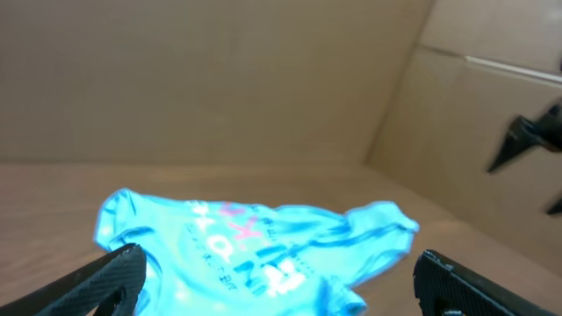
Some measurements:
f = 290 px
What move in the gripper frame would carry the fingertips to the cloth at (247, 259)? left: 53 mm; down: 257 mm; forward: 252 mm
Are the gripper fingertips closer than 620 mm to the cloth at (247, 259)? yep
